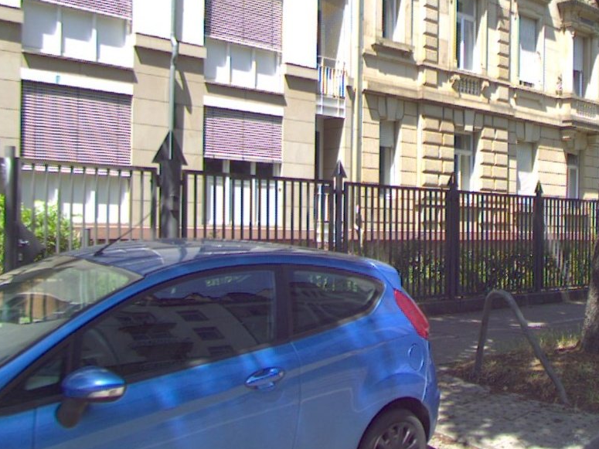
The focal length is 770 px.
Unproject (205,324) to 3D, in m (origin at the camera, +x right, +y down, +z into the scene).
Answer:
(-0.54, 0.56, 4.51)

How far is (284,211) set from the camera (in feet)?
57.7

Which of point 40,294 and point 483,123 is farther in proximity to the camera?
point 483,123

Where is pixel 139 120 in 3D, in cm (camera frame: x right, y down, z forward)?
(-312, -196, 1526)

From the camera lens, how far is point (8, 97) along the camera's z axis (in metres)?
13.7

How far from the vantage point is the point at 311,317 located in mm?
4746

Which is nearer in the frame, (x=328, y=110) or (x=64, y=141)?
(x=64, y=141)

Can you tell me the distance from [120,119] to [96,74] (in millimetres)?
910

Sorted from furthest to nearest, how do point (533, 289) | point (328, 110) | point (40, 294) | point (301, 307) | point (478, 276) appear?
point (328, 110) > point (478, 276) > point (533, 289) > point (301, 307) > point (40, 294)

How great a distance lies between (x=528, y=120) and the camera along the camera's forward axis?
2379cm

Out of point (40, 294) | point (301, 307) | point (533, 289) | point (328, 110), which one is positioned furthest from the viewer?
point (328, 110)

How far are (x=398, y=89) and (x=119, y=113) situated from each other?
309 inches

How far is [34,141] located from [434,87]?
35.9 ft

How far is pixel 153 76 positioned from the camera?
1545cm

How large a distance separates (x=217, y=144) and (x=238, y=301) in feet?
41.4

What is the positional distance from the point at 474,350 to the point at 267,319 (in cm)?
436

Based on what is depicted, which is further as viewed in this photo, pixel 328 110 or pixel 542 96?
pixel 542 96

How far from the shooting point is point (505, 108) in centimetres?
2257

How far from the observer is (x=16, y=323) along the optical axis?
334 centimetres

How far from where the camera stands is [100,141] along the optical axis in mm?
14808

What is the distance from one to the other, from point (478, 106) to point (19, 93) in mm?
13022

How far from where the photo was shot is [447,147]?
69.0 ft

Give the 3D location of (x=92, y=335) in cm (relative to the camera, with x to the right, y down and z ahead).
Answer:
(-127, 66, 483)
